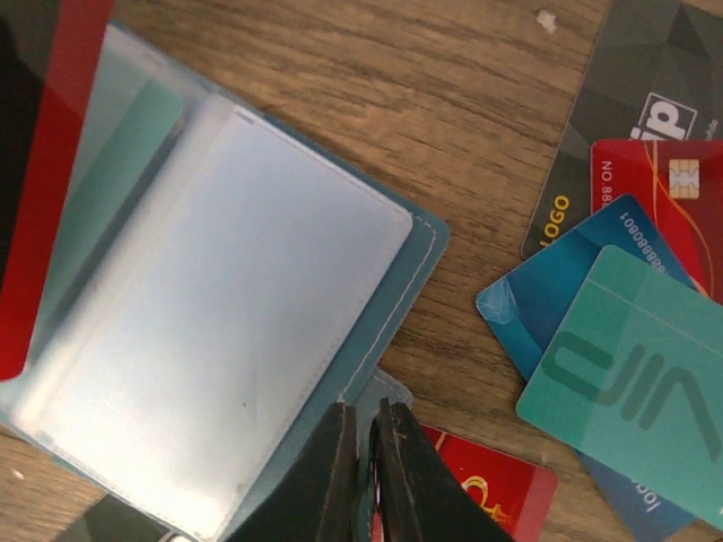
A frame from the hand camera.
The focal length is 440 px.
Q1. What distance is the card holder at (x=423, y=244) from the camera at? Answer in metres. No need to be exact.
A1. ~0.11 metres

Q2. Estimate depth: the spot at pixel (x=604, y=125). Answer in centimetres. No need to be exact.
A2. ~12 centimetres

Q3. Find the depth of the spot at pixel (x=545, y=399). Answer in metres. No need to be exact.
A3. ~0.12 metres

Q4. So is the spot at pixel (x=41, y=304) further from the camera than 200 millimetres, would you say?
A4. no

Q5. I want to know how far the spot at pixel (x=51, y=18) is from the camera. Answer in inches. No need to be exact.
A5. ~3 inches

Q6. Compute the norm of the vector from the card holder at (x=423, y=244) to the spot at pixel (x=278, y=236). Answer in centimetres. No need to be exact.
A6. ~4 centimetres

